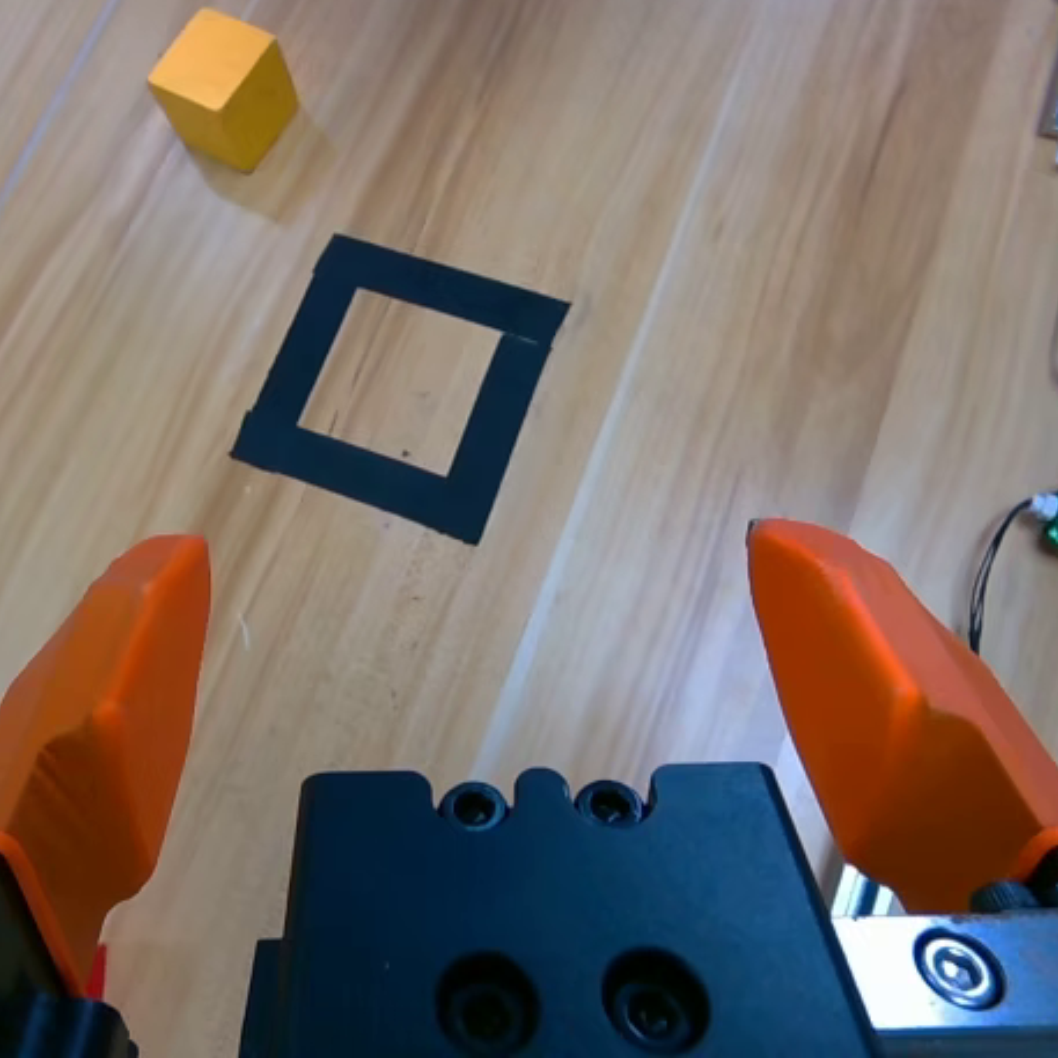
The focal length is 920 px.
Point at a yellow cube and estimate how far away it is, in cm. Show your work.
Pixel: (223, 84)
Edge pixels: (186, 142), (268, 33)
Size in the image = √((268 − 186)² + (142 − 33)²) = 136 px
Actual size ≈ 5.7 cm
Distance = focal length × actual size / size in the image = 920 × 5.7 / 136 = 38.6 cm
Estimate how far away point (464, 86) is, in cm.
38.4
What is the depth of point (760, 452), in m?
0.323
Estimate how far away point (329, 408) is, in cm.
35.2
